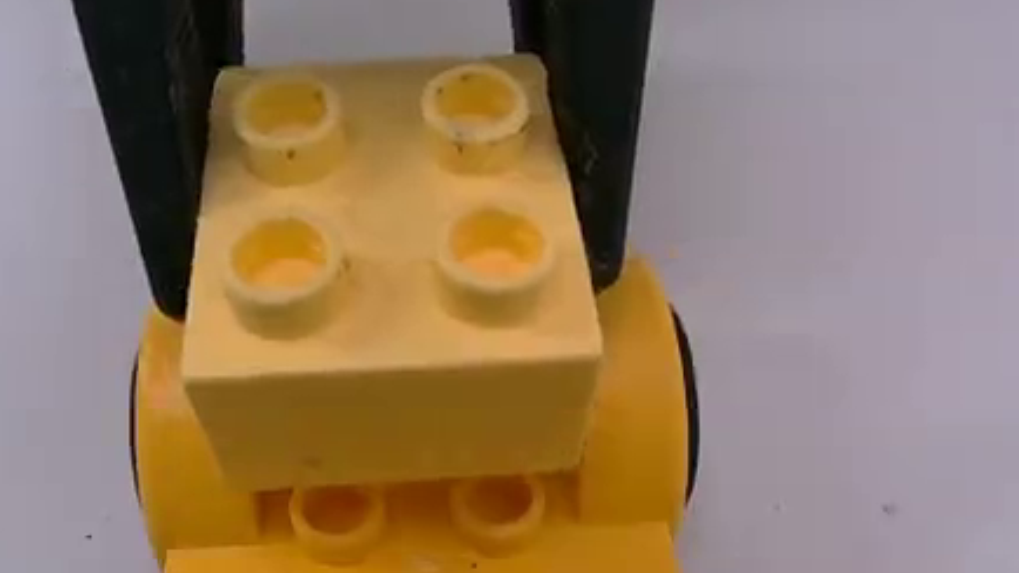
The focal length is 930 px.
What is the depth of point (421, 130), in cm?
8.4
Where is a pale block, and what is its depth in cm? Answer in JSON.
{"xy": [393, 423], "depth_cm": 7.5}
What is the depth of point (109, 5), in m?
0.074
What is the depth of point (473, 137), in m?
0.079
